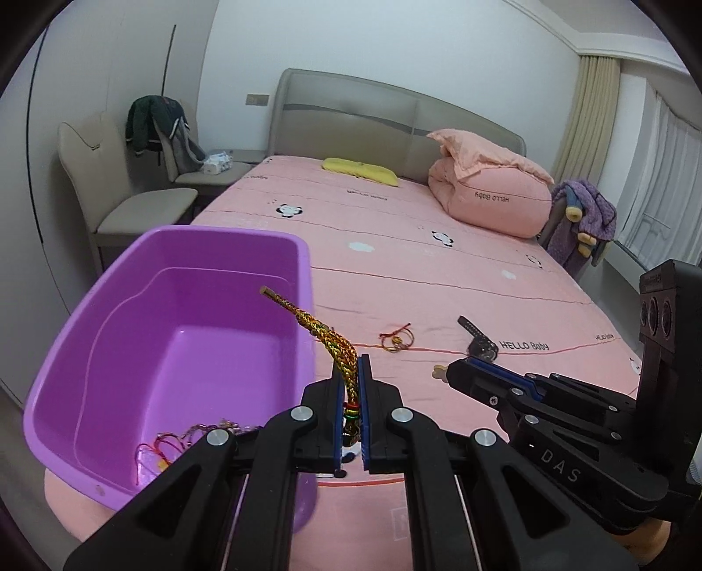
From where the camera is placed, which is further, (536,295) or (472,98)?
(472,98)

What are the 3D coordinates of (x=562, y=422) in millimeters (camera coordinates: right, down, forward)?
(93, 57, 81)

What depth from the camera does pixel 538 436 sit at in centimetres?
7.6

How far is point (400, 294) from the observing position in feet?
2.110

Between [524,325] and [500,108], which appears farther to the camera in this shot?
[500,108]

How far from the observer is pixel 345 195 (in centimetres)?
116.8

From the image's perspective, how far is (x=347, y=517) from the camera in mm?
242

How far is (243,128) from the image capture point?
1632 millimetres

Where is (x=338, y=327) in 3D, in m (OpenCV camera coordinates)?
(-0.025, 0.065, 0.506)

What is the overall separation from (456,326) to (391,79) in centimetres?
181.5

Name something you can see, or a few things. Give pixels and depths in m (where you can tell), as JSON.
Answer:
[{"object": "purple bin", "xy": [88, 352]}, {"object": "braided gold-and-red bracelet", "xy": [325, 338]}, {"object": "pink bed", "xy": [439, 272], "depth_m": 0.775}]

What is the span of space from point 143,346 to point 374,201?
1.113m

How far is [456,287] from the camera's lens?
72.9cm

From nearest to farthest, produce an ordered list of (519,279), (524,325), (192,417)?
(192,417), (524,325), (519,279)

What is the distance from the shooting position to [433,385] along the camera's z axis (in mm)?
437

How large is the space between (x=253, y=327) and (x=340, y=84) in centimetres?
172.2

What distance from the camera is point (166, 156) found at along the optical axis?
3.338ft

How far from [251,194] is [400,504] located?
1.064 meters
